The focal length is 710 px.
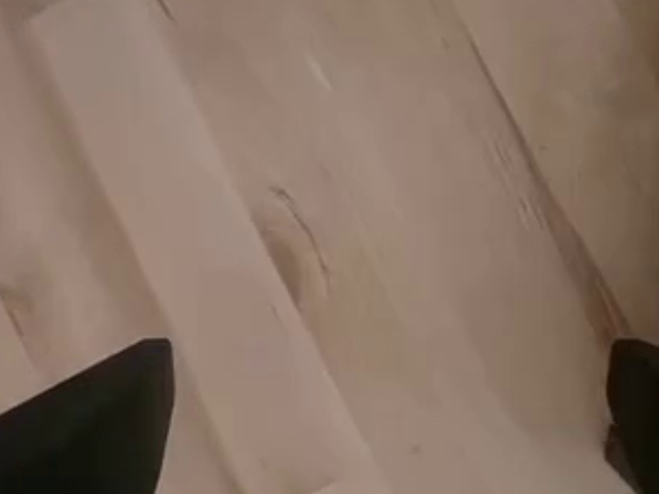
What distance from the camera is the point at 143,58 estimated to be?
0.795ft

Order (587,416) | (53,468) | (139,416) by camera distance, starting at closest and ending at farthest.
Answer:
(53,468), (139,416), (587,416)

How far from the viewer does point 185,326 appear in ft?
0.79

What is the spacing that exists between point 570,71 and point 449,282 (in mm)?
79

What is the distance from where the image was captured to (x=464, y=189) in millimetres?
233

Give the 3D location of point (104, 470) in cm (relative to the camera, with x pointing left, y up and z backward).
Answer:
(2.6, -2.5, -8.1)

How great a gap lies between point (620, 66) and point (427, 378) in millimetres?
119

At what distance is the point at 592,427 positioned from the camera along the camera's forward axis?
229 millimetres

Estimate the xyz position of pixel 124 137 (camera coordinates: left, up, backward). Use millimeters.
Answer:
(70, 37, -243)

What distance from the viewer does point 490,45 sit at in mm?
232

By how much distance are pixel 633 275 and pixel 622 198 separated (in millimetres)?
25

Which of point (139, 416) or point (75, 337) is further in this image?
point (75, 337)

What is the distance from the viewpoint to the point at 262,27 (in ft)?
0.78

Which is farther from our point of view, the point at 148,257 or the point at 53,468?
the point at 148,257

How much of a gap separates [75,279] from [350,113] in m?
0.11

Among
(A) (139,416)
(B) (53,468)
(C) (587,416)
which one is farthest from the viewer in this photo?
(C) (587,416)

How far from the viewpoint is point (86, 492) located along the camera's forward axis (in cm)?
7.7

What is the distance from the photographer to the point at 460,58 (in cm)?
23.3

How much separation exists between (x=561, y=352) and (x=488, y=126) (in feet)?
0.25

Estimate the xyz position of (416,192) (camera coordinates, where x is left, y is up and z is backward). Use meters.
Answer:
(-0.029, 0.018, -0.234)

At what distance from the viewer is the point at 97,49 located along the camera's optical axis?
0.24 m
